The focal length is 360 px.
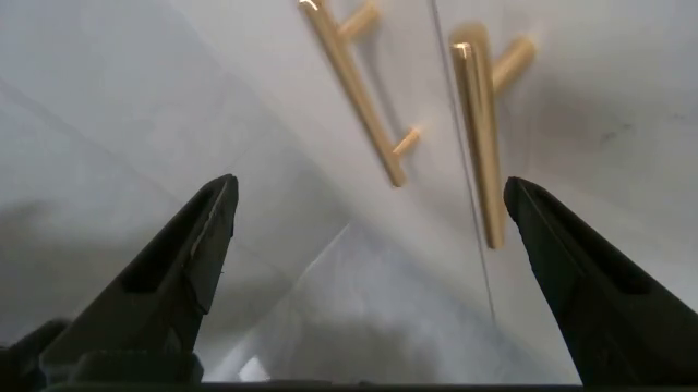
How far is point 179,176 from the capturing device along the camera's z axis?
612 mm

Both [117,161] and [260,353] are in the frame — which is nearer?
[117,161]

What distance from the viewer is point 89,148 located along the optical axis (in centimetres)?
51.6

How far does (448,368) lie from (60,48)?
816 mm

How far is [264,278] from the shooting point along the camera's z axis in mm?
861

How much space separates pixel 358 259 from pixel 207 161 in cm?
44.4

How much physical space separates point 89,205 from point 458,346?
27.98 inches

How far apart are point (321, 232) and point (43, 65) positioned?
0.604 m

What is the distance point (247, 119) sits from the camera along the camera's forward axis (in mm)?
622

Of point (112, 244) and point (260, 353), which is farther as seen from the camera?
point (260, 353)

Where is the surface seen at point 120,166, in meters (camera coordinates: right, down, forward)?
(-0.352, -0.048, 0.552)

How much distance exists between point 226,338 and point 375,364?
0.388 m

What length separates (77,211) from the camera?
552 millimetres

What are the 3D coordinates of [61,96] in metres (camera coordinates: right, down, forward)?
(-0.377, -0.133, 0.467)

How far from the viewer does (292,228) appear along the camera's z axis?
2.717 feet

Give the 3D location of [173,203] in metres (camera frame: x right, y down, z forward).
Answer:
(-0.307, 0.011, 0.632)

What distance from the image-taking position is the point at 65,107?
47.4 centimetres

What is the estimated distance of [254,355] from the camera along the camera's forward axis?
3.043ft

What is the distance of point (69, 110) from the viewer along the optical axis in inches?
18.85

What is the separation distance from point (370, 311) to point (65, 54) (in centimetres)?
71.8

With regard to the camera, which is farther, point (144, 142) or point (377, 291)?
point (377, 291)
